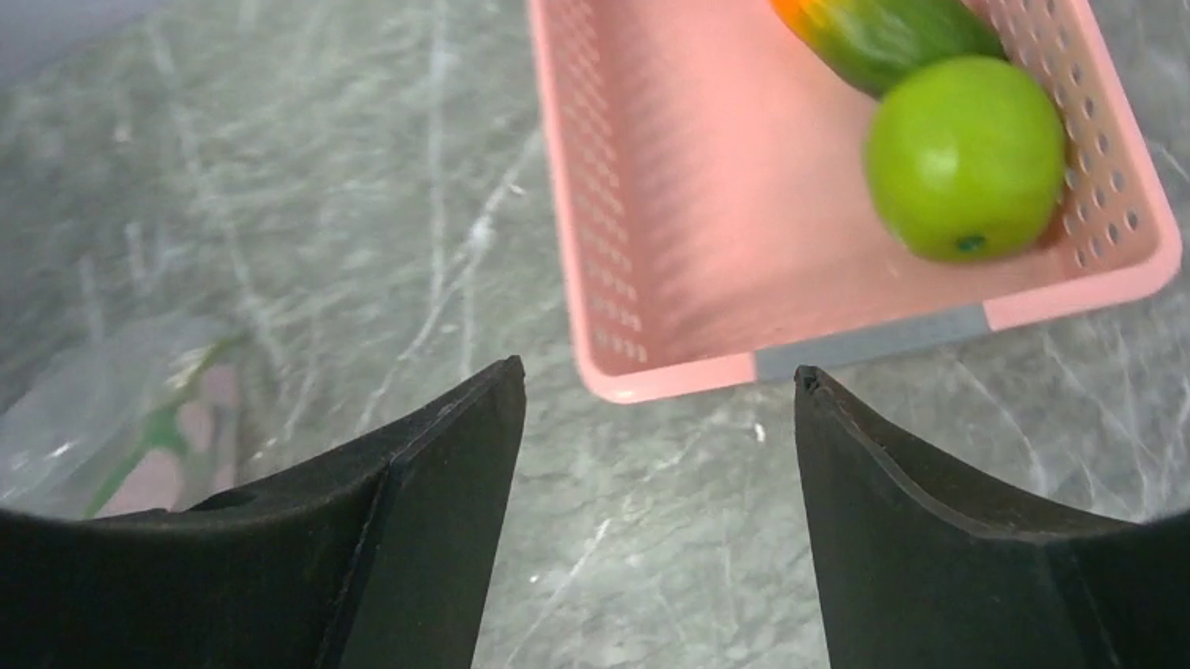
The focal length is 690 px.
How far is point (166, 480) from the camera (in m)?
0.384
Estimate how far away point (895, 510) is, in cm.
7.7
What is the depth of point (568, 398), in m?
0.345
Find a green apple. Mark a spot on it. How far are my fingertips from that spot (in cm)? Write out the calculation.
Where the fingertips would meet: pixel (655, 376), depth ≈ 14.9 cm
Green apple: pixel (963, 147), depth ≈ 25.1 cm
Forward = object depth - fingertip depth = 25.1 - 14.9 = 10.2 cm
Right of the fingertips ≈ 11.0 cm
Down from the fingertips ≈ -7.1 cm
Distance = √(forward² + right² + down²) = √(10.2² + 11.0² + (-7.1)²) = 16.6 cm
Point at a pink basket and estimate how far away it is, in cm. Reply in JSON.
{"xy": [740, 273], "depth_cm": 33.5}
